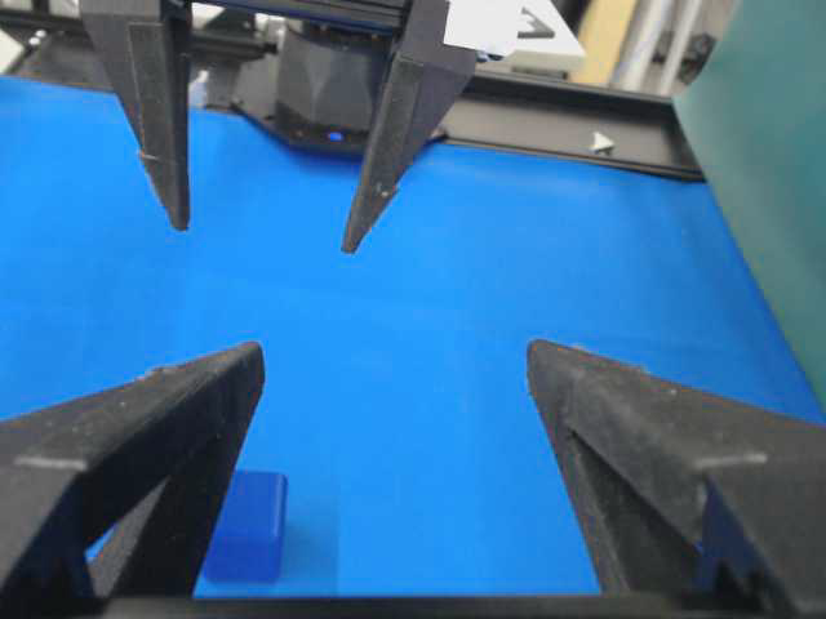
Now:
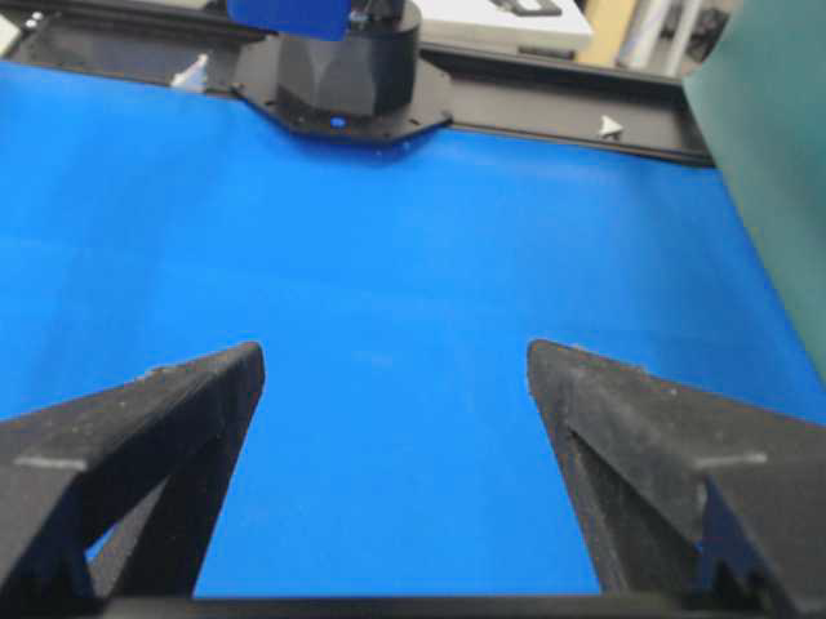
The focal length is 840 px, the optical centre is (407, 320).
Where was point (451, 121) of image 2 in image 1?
[446, 137]
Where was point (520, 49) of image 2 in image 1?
[514, 69]
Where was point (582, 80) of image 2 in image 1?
[575, 99]
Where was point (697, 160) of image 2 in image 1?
[688, 175]
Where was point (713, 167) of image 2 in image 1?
[703, 181]
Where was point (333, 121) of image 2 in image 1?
[331, 136]
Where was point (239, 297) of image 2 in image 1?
[238, 303]
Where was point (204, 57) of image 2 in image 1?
[204, 74]
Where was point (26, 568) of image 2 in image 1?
on the gripper
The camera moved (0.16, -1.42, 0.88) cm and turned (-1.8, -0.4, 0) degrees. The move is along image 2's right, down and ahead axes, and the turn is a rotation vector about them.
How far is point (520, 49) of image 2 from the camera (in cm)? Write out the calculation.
Match in image 1: (514, 69)
Lens distortion: small
Corrected for the turn = (514, 69) rotated by (1.8, 0.4, 0) degrees = (521, 40)
Disparity in y = 40 - 49 = -9 px, too small to triangulate
Estimated depth ≈ 113.7 cm
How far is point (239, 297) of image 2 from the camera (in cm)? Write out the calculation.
Match in image 1: (238, 303)
Lens distortion: small
Corrected for the turn = (238, 303) rotated by (1.8, 0.4, 0) degrees = (244, 277)
Disparity in y = 277 - 297 = -20 px
Pixels from centre = 277 - 320 = -43 px
Depth = (focal length · move down - pixels from centre · move ahead) / disparity = (840 · (-1.42) - (-43) · 0.88) / (-20) = (-1192.8 - (-37.84)) / (-20) = -1154.96 / (-20) = 57.7 cm
